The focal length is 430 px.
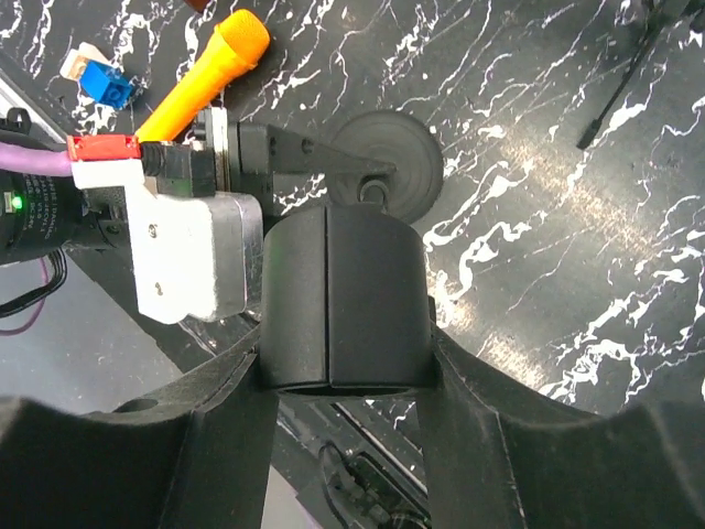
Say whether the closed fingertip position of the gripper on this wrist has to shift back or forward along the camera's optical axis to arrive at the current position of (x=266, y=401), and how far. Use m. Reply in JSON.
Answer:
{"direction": "back", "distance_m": 0.040}

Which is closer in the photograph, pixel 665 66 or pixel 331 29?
pixel 665 66

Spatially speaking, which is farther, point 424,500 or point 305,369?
point 424,500

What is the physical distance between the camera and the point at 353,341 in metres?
0.089

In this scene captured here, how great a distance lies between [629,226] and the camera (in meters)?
0.358

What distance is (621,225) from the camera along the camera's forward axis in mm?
360

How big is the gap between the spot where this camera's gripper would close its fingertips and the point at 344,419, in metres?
0.366

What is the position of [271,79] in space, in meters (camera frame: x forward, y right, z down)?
(0.449, -0.085, -0.197)

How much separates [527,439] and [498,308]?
373mm

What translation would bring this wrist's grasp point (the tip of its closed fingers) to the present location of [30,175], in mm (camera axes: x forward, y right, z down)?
(31, -134, -59)

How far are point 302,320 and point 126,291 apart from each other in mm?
549

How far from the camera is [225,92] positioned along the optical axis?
0.469 meters

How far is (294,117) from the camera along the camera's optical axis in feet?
1.463

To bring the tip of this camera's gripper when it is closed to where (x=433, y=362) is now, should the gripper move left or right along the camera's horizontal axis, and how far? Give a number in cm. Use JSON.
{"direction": "right", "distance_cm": 2.1}

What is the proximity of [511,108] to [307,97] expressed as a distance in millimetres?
198

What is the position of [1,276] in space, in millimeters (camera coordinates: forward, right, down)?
(645, -531, 11)

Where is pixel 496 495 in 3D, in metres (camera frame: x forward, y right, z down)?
(0.063, 0.021, 0.033)

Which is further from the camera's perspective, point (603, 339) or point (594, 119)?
point (603, 339)

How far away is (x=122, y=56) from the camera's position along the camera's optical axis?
0.509 m

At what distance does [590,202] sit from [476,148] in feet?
0.354

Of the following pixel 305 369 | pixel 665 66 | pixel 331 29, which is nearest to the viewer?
pixel 305 369

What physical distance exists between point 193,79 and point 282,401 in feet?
1.193

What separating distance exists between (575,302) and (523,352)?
6.5 centimetres

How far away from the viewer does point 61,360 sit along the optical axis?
0.628 metres

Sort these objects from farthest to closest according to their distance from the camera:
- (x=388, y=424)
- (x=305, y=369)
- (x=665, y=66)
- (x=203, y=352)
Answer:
(x=203, y=352)
(x=388, y=424)
(x=665, y=66)
(x=305, y=369)

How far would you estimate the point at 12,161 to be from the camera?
16.1 centimetres

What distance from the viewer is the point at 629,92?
1.130 feet
